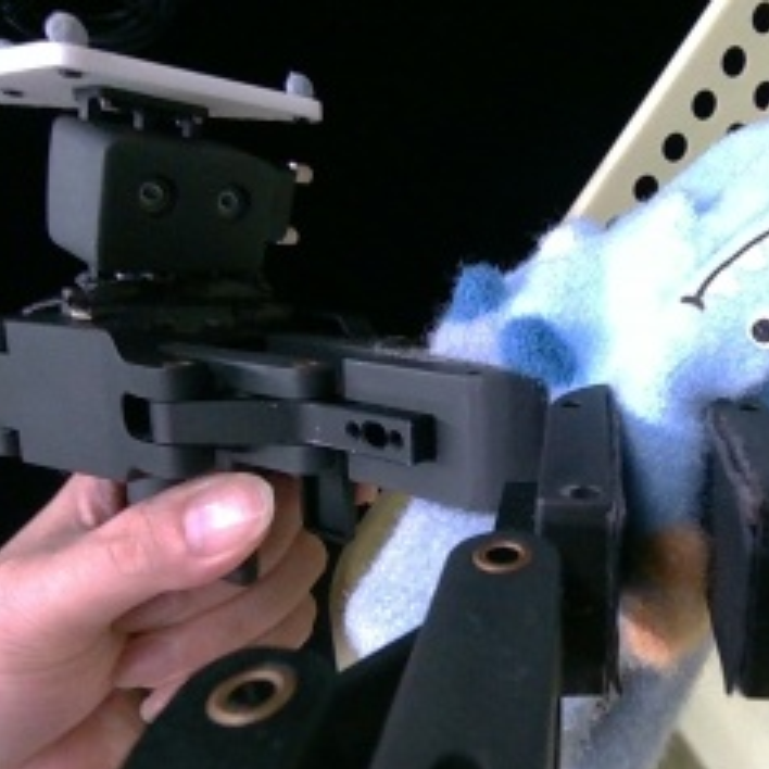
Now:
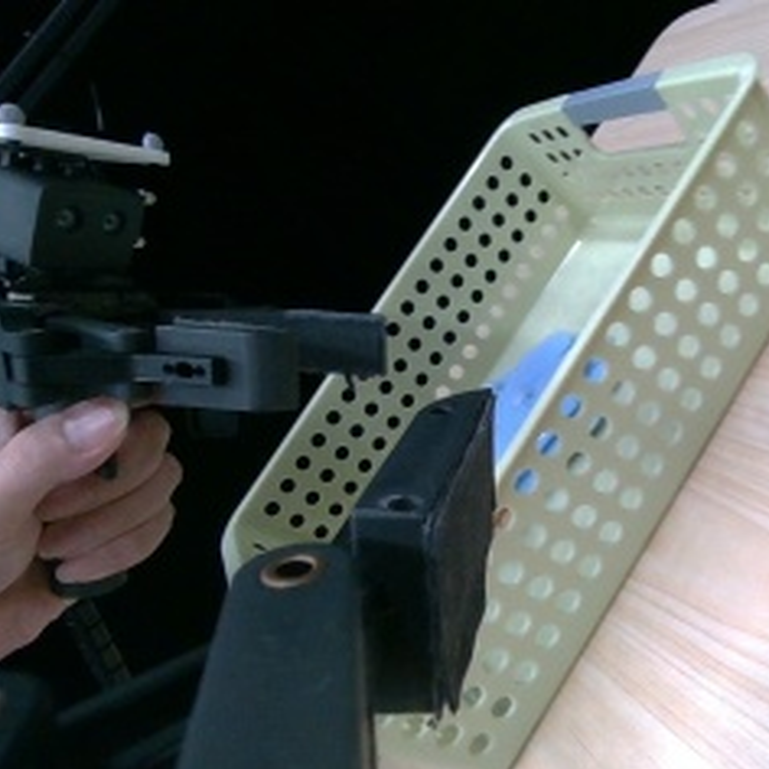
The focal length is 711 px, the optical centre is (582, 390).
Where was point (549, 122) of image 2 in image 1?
out of view
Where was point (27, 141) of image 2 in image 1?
moved
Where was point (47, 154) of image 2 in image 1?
moved
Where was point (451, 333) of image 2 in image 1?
hidden
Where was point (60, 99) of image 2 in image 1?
out of view
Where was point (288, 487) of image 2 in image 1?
hidden
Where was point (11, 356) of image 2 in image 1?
moved
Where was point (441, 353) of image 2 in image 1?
hidden
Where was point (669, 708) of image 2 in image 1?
out of view
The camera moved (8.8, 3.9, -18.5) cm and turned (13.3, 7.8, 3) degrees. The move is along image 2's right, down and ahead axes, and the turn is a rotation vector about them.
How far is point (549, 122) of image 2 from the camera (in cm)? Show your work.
In image 1: out of view, so can't triangulate
Depth by eye ≈ 38.8 cm
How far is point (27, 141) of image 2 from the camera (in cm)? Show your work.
In image 1: it moved, so can't triangulate
Depth by eye ≈ 22.1 cm
